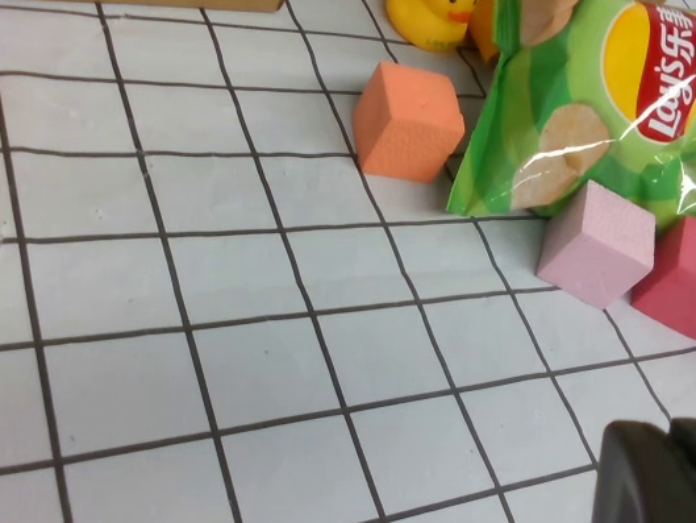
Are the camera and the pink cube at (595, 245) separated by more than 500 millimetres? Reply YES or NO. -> NO
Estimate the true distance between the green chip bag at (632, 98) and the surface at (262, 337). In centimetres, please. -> approx 19.1 centimetres
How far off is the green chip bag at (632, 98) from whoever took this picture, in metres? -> Close to 0.346 metres.
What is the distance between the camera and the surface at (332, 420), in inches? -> 11.1 inches.
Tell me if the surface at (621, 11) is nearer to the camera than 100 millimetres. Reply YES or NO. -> NO
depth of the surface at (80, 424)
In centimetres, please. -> The camera is 24.7 centimetres from the surface at (80, 424).
